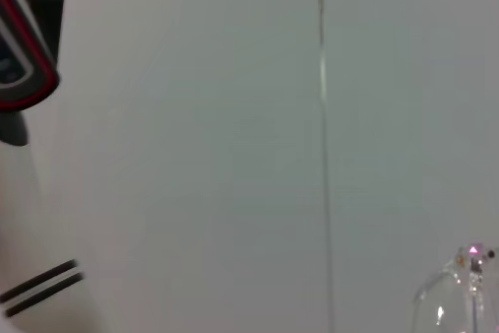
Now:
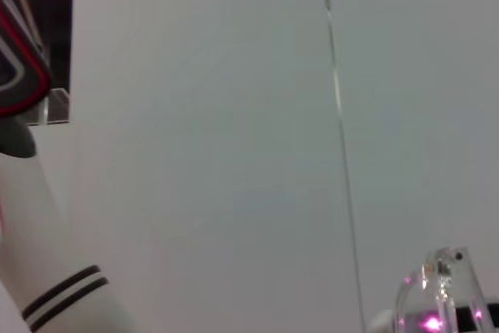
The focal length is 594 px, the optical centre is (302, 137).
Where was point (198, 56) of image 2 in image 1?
[188, 44]
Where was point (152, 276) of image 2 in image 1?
[126, 258]
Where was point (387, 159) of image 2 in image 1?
[365, 162]
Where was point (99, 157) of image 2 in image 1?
[82, 136]
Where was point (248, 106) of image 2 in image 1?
[234, 99]
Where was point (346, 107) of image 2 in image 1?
[330, 108]
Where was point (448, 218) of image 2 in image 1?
[418, 224]
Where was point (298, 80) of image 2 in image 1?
[286, 77]
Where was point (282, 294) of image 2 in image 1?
[253, 285]
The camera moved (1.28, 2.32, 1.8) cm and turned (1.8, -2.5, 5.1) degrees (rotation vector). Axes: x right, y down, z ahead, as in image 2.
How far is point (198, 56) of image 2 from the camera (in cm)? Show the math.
In image 1: (188, 44)
Lens distortion: small
Corrected for the turn = (188, 44) rotated by (-1.8, 2.5, -5.1) degrees = (208, 73)
Shift in y = 73 - 56 = 17 px
Pixels from centre = 73 - 137 = -64 px
Depth = (focal length * move down - pixels from centre * move ahead) / shift = (594 * 2.32 - (-64) * 1.8) / 17 = (1378.08 - (-115.2)) / 17 = 1493.28 / 17 = 87.8 cm
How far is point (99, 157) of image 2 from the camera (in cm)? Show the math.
In image 1: (82, 136)
Lens distortion: small
Corrected for the turn = (82, 136) rotated by (-1.8, 2.5, -5.1) degrees = (112, 173)
Shift in y = 173 - 157 = 16 px
Pixels from centre = 173 - 137 = 36 px
Depth = (focal length * move down - pixels from centre * move ahead) / shift = (594 * 2.32 - 36 * 1.8) / 16 = (1378.08 - 64.8) / 16 = 1313.28 / 16 = 82.1 cm
